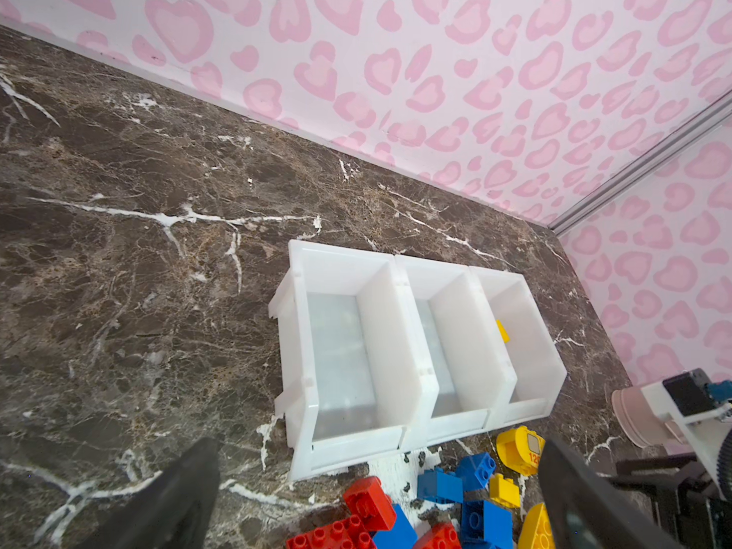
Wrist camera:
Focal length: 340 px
> What translation, sideways and vertical only, points the jaws at the yellow brick near [505, 494]?
14.4 cm to the right / 29.4 cm down
> Relative to my fingertips, how far to the side is the blue lego near [439, 485]?
5.9 cm to the right
> Relative to my fingertips, how far to the side is the blue brick near [475, 467]?
10.2 cm to the right
> How far ahead, along the approach direction, is the blue brick near [475, 467] from the gripper fingers?
15.9 cm
> Quick check: fingertips to the yellow brick near [505, 494], along the approach axis, how far?
16.4 cm
